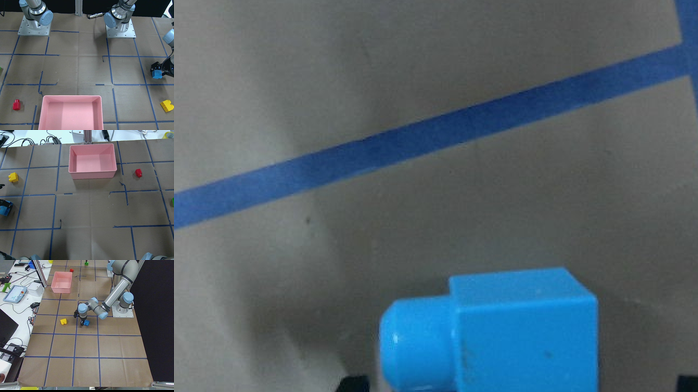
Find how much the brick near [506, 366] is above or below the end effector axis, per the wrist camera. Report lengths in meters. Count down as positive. -0.018
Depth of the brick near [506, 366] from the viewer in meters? 0.133
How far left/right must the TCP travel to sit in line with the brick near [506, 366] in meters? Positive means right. -0.007
